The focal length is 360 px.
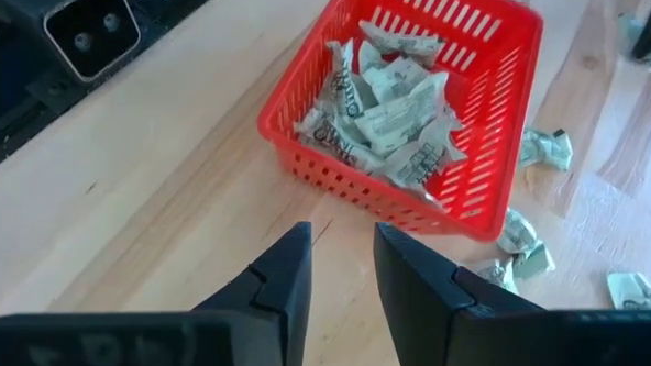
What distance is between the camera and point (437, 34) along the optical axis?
0.779 feet

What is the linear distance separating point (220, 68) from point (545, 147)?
8.44 inches

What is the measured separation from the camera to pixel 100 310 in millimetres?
160

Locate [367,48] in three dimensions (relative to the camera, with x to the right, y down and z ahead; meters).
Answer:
(0.026, -0.083, 0.222)

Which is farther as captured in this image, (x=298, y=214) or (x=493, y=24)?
(x=493, y=24)

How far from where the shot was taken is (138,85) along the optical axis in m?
0.205

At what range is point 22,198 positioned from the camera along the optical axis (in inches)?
6.72

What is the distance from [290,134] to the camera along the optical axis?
0.634ft

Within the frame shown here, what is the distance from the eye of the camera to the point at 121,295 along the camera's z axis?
0.164 m

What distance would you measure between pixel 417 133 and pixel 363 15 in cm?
10.1

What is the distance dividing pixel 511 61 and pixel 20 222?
27.6 centimetres

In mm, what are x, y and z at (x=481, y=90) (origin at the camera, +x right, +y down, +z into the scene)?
(99, -59, 231)

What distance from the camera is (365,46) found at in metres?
0.220

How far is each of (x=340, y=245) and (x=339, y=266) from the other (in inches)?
0.44

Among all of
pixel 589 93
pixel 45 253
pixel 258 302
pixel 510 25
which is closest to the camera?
pixel 258 302

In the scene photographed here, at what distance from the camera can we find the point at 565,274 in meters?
0.215

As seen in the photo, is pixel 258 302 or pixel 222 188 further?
pixel 222 188

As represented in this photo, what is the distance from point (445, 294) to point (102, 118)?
201 millimetres

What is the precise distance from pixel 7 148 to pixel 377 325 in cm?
20.9

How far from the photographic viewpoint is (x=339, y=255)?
0.631 ft

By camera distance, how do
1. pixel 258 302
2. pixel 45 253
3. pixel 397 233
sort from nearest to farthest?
pixel 258 302, pixel 397 233, pixel 45 253

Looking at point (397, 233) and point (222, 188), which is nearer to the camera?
point (397, 233)

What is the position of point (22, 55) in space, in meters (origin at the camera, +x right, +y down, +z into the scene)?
(-0.168, -0.071, 0.192)
